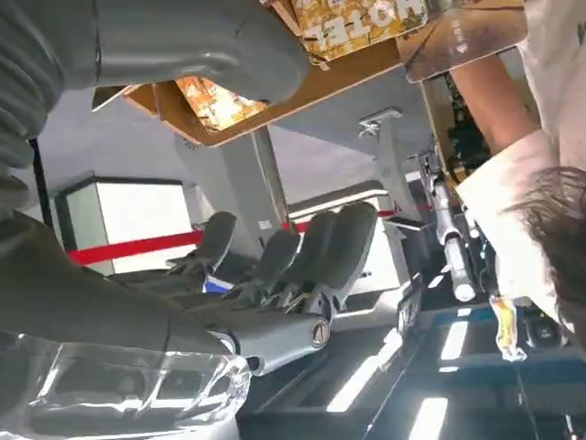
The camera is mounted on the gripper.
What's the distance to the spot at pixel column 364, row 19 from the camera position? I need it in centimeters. 17.3 centimeters
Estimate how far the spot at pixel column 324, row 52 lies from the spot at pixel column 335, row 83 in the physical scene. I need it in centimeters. 2.7 centimeters
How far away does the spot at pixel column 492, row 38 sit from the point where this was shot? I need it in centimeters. 17.6 centimeters
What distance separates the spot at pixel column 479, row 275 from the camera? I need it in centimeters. 189.7 centimeters
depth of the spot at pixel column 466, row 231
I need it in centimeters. 196.6 centimeters
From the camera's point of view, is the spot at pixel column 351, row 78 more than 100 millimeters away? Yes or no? Yes
